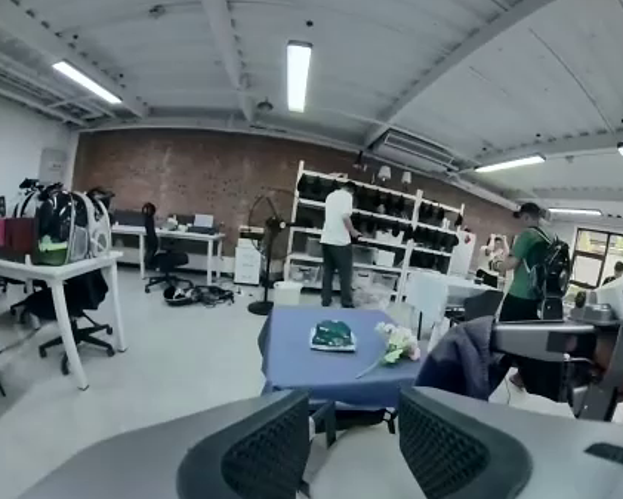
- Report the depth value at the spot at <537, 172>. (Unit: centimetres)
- 267.7 cm
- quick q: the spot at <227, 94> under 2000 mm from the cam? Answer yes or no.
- no
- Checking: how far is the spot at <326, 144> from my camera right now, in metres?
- 3.833 m
